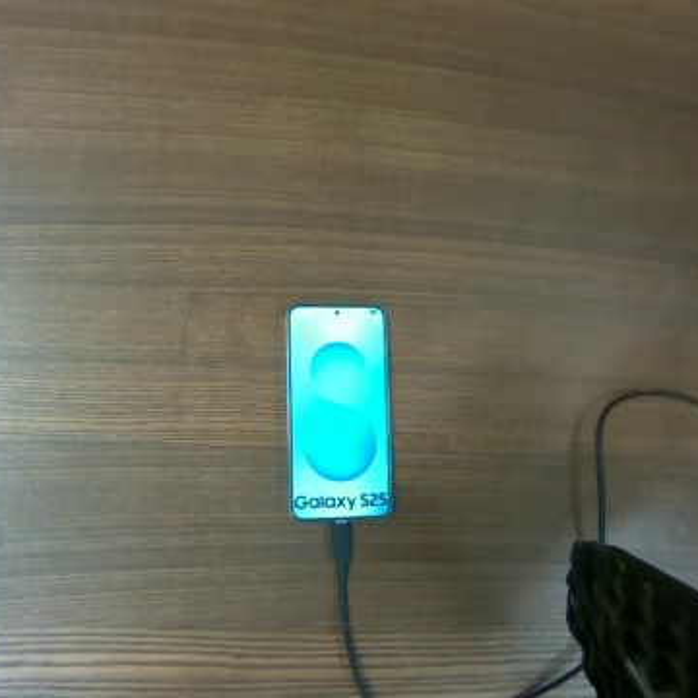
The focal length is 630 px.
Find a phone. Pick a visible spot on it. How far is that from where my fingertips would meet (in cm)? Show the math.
Where the fingertips would meet: pixel (281, 573), depth: about 9.5 cm
Phone: pixel (336, 336), depth: about 43.6 cm
Forward = object depth - fingertip depth = 43.6 - 9.5 = 34.1 cm
Right of the fingertips: about 3.4 cm
Down from the fingertips: about -4.4 cm
Distance = sqrt(forward^2 + right^2 + down^2) = sqrt(34.1^2 + 3.4^2 + (-4.4)^2) = 34.6 cm
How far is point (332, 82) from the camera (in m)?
0.467
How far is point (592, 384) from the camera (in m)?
0.474
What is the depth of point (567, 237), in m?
0.484
